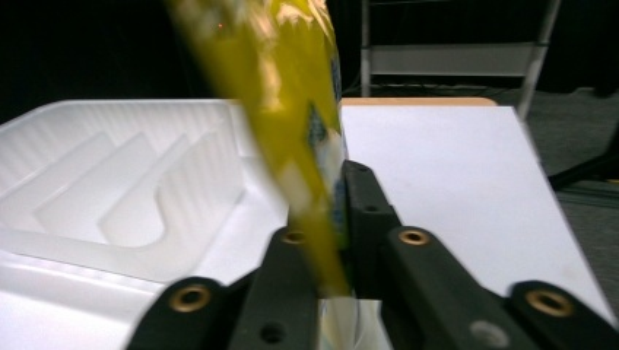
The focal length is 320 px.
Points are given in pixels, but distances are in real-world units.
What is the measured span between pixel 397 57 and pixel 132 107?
59.82 inches

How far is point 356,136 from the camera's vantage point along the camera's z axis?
384mm

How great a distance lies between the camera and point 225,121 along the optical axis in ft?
0.862

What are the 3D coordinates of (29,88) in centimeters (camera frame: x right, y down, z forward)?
(-97.7, -30.4, 110.4)

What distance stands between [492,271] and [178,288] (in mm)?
224

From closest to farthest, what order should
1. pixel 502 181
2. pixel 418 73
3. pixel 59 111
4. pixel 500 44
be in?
1. pixel 502 181
2. pixel 59 111
3. pixel 500 44
4. pixel 418 73

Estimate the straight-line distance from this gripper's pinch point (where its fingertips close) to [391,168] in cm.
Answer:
22.6

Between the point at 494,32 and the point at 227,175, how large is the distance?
1766 millimetres

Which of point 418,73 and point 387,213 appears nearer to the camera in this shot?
point 387,213

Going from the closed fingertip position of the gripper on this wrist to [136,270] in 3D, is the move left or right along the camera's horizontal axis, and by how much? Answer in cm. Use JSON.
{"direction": "left", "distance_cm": 13.6}

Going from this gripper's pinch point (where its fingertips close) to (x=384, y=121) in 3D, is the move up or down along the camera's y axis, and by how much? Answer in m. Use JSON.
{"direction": "up", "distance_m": 0.074}

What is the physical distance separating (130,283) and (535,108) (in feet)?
6.592

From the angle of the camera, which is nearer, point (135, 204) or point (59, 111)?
point (135, 204)

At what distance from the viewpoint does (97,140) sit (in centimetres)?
32.9

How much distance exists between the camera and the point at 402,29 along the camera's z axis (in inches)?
63.37

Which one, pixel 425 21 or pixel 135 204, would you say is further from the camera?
pixel 425 21

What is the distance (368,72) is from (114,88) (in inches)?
47.46

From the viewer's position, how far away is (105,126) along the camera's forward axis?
1.106 ft

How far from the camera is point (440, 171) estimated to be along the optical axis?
0.313 m

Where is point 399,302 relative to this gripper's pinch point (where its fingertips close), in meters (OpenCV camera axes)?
(0.010, 0.020, -0.048)

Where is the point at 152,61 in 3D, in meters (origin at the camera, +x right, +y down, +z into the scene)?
(-0.713, -0.516, 1.440)

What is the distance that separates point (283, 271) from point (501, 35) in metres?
1.911

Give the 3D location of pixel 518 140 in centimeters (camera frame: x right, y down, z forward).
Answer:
(22.5, -3.6, 33.7)

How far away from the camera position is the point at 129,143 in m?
0.307

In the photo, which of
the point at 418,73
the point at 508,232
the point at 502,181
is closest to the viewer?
the point at 508,232

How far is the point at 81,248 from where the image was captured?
234mm

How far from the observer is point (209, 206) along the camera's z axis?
256 mm
